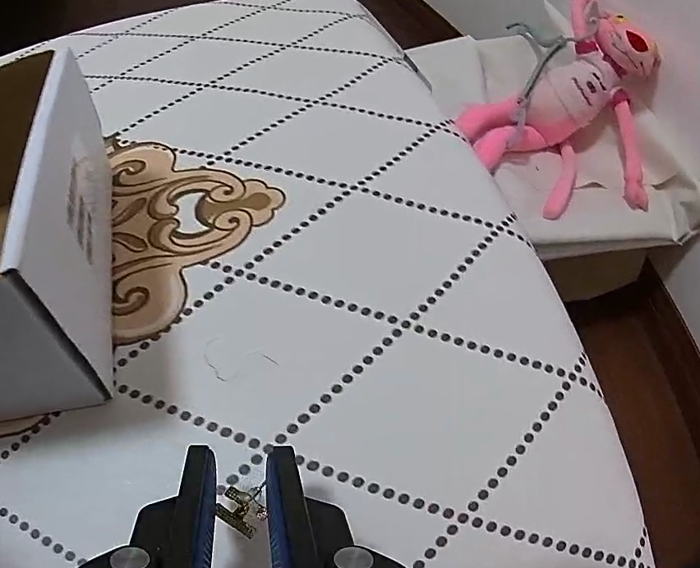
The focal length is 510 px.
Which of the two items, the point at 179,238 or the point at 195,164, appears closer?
the point at 179,238

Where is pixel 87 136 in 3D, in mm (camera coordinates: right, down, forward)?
(-97, -59, 169)

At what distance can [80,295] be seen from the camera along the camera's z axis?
13.5cm

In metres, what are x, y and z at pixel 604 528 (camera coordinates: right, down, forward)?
(0.087, 0.074, 0.136)

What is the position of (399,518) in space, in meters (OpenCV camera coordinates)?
(0.017, 0.067, 0.137)

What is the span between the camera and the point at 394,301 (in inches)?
7.14

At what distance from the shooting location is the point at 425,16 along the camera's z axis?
3.954ft

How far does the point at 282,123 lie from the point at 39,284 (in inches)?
6.37

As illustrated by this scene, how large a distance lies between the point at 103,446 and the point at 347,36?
0.898ft

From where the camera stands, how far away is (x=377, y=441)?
0.495 feet

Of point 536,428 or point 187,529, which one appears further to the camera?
point 536,428

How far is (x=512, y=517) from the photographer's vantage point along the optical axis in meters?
0.138

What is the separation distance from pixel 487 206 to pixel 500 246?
0.88 inches

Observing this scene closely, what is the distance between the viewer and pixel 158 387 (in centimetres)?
15.6

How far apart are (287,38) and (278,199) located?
0.500 ft

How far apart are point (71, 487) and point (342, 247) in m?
0.129

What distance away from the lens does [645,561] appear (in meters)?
0.130

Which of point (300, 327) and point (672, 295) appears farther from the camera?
point (672, 295)

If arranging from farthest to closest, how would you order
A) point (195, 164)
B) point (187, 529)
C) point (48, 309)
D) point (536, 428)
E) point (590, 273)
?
point (590, 273) → point (195, 164) → point (536, 428) → point (48, 309) → point (187, 529)

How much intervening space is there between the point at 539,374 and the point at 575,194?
514mm

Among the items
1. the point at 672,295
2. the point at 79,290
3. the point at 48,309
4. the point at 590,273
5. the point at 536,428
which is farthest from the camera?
the point at 672,295

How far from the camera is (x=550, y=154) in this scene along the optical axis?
2.184 feet

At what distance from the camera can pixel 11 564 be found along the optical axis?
4.48 inches
